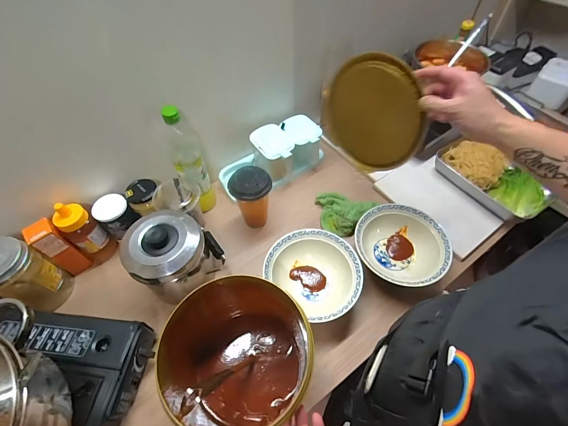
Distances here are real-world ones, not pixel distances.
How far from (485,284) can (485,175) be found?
0.558m

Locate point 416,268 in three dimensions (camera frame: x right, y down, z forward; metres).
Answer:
(0.277, 0.116, 0.617)

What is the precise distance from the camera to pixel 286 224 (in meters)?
0.720

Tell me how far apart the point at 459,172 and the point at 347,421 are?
61.2cm

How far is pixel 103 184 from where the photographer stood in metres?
0.644

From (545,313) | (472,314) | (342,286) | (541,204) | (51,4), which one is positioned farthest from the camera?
(541,204)

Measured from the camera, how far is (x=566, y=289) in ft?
0.639

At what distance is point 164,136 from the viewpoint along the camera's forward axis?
599 mm

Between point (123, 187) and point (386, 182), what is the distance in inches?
25.21

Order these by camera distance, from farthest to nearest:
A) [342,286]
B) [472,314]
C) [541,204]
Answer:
[541,204] → [342,286] → [472,314]

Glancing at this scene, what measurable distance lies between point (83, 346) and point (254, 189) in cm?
39.6

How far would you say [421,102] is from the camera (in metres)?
0.447

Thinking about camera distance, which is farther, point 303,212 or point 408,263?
point 303,212

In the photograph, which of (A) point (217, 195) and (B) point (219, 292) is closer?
(B) point (219, 292)

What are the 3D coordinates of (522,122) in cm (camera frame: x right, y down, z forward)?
(31.9, -12.1, 39.5)

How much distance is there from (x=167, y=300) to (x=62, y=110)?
0.400m

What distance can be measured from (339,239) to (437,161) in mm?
379

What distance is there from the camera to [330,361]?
0.536 metres

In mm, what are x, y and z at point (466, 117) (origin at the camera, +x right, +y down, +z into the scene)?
(257, -135, 415)

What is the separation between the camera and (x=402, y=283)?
54.5cm

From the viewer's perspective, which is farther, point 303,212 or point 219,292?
point 303,212

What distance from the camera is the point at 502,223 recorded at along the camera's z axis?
0.678 m

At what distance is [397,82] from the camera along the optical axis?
1.559 ft
